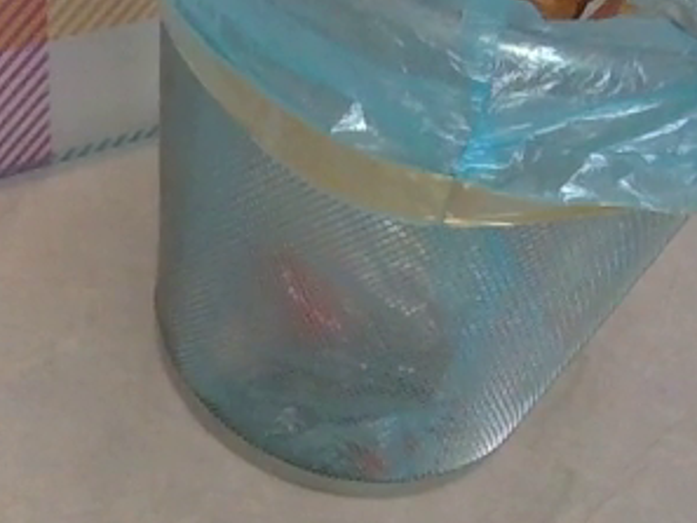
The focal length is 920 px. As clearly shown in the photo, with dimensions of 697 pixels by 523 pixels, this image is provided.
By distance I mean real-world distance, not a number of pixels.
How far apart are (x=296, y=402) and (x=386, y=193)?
0.15m

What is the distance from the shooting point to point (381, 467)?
436 millimetres

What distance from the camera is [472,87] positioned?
24.4 centimetres

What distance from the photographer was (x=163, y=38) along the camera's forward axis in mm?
361

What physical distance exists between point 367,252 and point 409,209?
0.04 metres

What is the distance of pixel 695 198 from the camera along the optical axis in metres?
0.27

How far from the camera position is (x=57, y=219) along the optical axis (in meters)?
0.53

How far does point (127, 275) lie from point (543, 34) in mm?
336

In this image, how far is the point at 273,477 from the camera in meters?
0.46

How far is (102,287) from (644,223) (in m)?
0.30

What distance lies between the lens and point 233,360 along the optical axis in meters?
0.41

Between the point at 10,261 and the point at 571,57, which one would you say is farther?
the point at 10,261

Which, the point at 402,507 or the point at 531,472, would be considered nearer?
the point at 402,507

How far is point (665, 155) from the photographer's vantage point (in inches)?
10.21

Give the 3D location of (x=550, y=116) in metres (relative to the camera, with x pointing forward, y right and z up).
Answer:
(0.250, 0.052, 0.038)

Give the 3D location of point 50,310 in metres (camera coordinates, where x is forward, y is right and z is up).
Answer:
(0.489, -0.163, -0.027)

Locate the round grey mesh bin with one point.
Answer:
(388,338)

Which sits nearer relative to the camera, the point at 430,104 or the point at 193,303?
the point at 430,104
